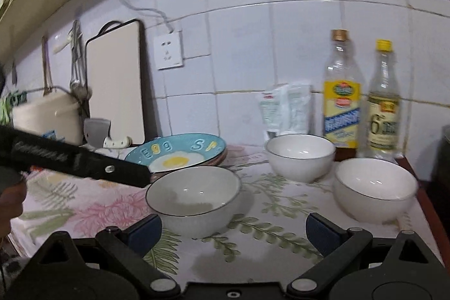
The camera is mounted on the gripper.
> Which way should the camera turn, right or left, for the cutting board at (112, 53) to still be visible after whatever is at the centre of the current view has left the frame?
left
> To set a sponge in the opposite half of the image from the white bowl at (365, 197), should the robot put it in the left or right half?
left
